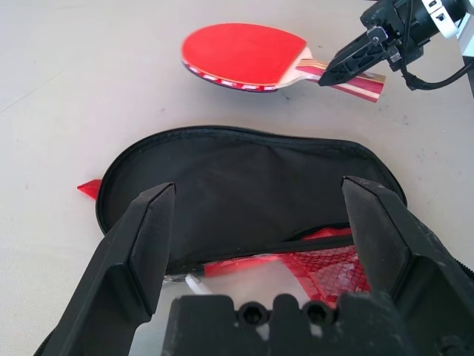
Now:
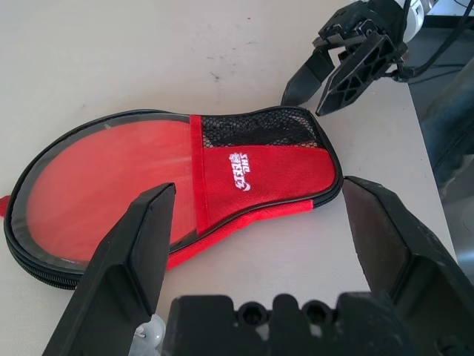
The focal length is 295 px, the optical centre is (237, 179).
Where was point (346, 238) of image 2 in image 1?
hidden
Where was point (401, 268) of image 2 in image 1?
on the gripper
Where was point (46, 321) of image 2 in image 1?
hidden
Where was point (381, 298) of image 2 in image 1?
on the gripper
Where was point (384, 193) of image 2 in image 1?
on the gripper
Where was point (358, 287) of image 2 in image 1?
hidden
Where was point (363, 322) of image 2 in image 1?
on the gripper
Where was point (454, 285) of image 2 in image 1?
on the gripper
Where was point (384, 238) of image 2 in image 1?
on the gripper
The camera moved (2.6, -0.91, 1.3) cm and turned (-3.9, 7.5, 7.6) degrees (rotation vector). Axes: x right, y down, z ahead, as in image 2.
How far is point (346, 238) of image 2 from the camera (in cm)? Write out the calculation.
In image 1: hidden, so can't triangulate
Estimated depth ≈ 23.5 cm
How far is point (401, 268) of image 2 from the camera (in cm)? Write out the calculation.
In image 1: it moves with the camera, so can't triangulate
Estimated depth ≈ 7.8 cm
